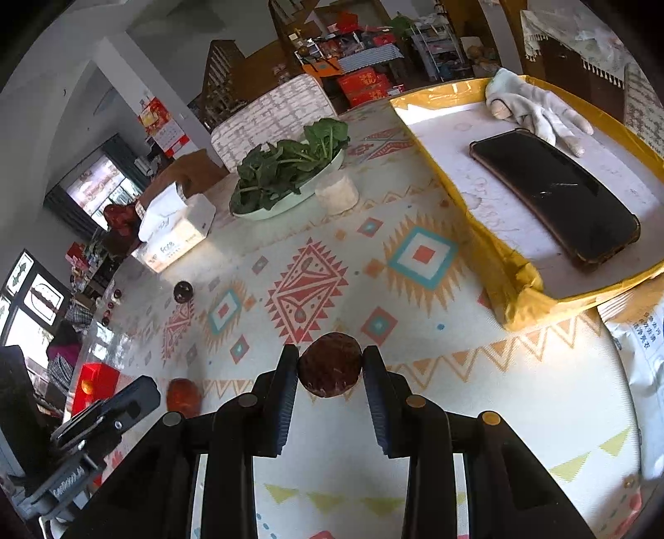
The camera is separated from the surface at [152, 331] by 0.288 meters.
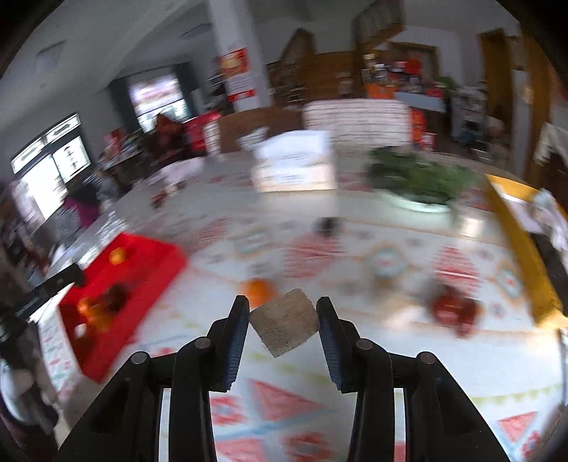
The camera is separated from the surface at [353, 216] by 0.303 meters.
